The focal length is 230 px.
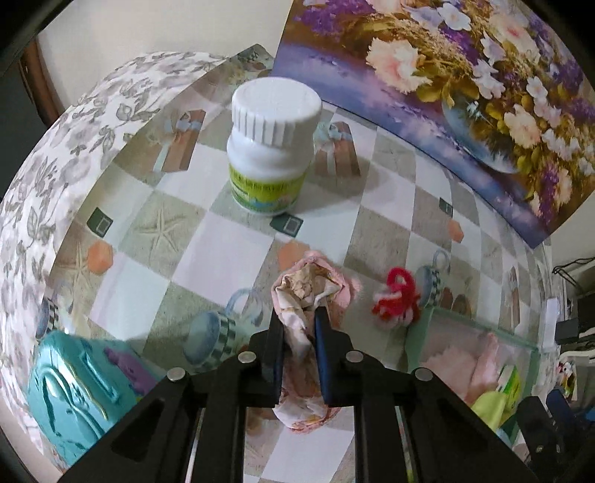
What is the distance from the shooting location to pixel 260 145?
0.112 metres

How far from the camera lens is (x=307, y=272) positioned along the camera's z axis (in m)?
0.118

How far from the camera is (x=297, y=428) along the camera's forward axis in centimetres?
9.8

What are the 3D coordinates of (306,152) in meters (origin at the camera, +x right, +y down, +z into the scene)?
(0.006, -0.063, 0.129)

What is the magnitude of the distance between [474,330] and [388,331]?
10.9 cm

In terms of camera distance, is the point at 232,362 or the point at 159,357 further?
the point at 159,357

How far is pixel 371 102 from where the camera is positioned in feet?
0.786

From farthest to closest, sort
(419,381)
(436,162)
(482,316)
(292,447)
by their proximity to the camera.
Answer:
(436,162) → (482,316) → (292,447) → (419,381)

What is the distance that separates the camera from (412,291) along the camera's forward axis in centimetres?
16.7

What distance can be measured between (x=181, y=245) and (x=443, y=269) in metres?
0.252

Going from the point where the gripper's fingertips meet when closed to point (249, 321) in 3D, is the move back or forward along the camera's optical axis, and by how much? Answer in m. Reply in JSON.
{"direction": "forward", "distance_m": 0.029}

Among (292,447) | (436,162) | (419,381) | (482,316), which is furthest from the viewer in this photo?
(436,162)

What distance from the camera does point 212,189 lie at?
18.7 centimetres

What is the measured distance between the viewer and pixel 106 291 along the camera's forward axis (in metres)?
0.139

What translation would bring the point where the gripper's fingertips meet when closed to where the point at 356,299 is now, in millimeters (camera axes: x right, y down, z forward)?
(49, 2, 50)

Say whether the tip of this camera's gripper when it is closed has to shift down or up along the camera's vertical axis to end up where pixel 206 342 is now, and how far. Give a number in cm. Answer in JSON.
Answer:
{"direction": "down", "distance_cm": 2.9}

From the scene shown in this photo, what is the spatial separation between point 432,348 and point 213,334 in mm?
190

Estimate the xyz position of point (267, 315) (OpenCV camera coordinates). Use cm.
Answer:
(-2.1, 4.5, 16.4)

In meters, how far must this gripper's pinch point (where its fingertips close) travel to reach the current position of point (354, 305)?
0.068

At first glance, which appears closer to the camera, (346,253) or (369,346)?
(369,346)

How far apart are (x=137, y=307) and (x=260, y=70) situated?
1.156 feet

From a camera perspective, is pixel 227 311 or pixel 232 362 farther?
pixel 227 311

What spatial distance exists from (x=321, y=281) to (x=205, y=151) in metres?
0.175

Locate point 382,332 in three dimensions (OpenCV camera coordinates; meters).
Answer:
(0.073, 0.065, 0.175)

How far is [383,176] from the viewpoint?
9.02 inches

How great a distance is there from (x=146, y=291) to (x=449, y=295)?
0.929 feet

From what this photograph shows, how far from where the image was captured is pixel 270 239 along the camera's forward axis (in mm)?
183
